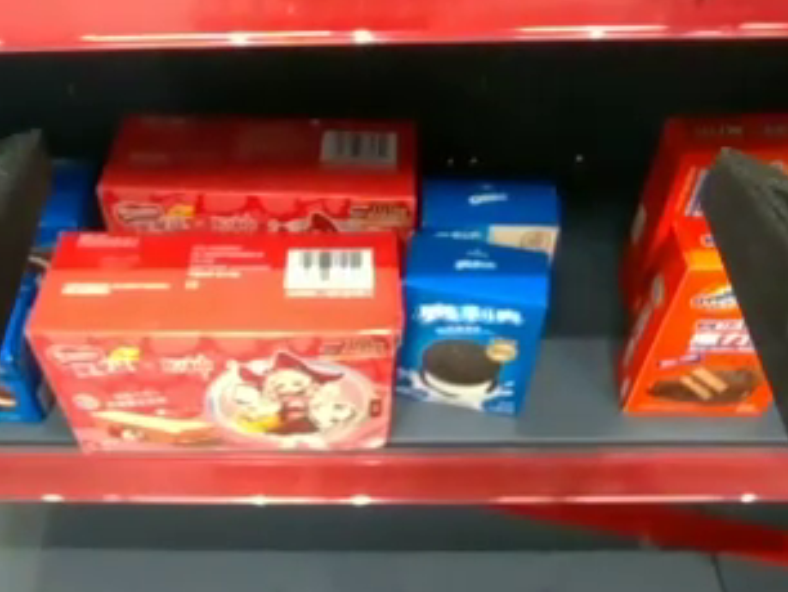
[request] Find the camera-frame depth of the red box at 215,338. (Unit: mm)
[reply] 534 mm
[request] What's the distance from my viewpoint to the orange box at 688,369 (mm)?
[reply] 598 mm
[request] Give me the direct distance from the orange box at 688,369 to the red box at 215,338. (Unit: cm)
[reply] 34.0 cm
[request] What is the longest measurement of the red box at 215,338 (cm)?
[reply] 23.8 cm
